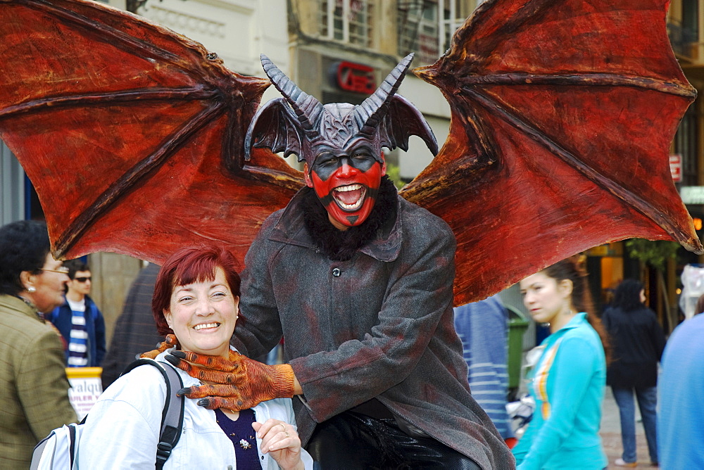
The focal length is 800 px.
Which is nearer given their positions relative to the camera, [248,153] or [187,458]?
[187,458]

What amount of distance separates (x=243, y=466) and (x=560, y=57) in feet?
6.03

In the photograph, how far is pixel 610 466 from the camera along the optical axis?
303 inches

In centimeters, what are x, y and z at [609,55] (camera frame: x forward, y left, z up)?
(292, -94, 66)

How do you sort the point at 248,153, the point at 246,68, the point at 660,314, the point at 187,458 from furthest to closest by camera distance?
the point at 660,314
the point at 246,68
the point at 248,153
the point at 187,458

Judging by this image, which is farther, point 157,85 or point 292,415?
point 157,85

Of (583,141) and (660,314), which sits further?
(660,314)

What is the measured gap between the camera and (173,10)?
11078 mm

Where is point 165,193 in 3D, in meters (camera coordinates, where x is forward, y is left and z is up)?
(3.50, 0.81, 0.18)

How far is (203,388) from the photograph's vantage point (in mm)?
2312

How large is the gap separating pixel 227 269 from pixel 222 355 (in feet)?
0.89

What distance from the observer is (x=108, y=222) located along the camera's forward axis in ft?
11.4

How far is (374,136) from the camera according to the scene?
282 centimetres

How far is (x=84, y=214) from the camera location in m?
3.40

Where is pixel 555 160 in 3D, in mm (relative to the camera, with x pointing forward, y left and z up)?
(3242, -822, 303)

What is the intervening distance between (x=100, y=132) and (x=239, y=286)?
4.00ft

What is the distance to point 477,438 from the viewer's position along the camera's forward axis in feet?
9.45

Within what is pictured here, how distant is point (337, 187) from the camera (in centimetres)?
276

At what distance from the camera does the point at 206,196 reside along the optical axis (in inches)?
139

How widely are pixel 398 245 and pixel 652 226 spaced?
1104mm

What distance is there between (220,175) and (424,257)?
116 cm

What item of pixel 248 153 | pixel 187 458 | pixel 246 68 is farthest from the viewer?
pixel 246 68

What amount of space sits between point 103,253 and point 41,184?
724cm
